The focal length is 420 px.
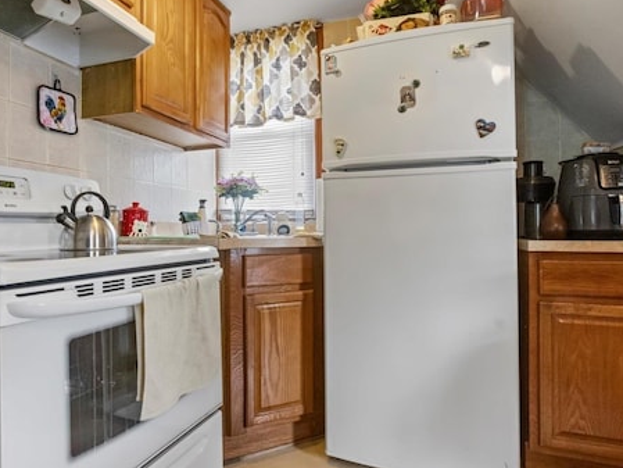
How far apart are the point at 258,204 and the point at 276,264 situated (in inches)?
42.4

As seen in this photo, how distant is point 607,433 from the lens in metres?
1.53

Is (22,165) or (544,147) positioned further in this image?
(544,147)

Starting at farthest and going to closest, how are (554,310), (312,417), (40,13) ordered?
1. (312,417)
2. (554,310)
3. (40,13)

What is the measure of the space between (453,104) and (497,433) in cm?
117

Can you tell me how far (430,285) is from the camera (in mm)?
1555

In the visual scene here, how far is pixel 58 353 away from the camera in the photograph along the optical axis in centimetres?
83

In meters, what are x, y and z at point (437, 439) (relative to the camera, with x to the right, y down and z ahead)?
(0.46, 0.75, 1.55)

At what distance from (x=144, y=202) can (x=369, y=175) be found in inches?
46.8

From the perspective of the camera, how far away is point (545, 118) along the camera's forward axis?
2170 millimetres

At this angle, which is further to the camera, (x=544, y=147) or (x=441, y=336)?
(x=544, y=147)

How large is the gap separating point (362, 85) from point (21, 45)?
129 cm

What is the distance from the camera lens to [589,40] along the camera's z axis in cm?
158

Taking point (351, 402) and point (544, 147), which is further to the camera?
point (544, 147)

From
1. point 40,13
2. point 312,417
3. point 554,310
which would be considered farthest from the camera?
point 312,417

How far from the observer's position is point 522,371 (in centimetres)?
172

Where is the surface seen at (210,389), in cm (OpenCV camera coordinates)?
(-33, 51, 135)

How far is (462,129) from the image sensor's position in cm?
152

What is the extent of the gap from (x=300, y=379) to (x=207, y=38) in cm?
179

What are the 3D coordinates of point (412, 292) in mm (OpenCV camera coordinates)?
(375, 218, 1577)

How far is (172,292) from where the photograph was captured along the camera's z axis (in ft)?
3.61

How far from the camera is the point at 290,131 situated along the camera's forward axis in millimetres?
2740

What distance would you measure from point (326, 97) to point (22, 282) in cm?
131
